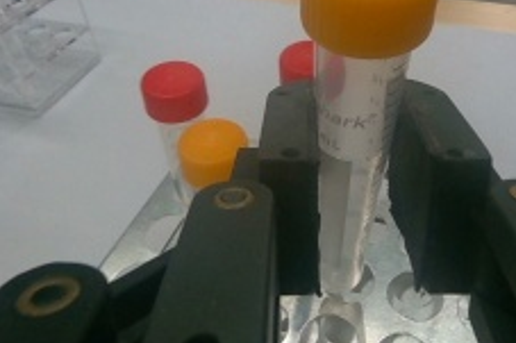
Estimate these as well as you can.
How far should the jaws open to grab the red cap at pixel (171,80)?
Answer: 19 mm.
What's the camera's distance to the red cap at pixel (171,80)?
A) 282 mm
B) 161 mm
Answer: B
